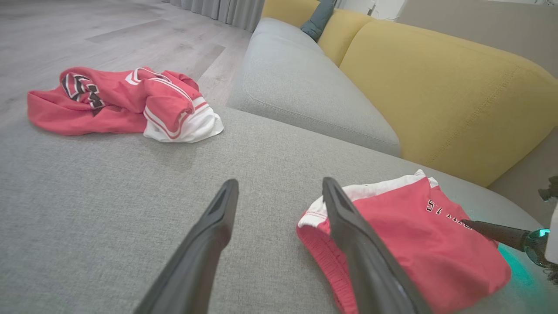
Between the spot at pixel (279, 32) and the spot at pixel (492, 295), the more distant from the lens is the spot at pixel (279, 32).
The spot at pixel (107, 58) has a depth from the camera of 117.0cm.
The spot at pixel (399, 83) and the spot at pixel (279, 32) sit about 109.4cm from each other.
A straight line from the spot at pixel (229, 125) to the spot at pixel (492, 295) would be 41.7cm long.
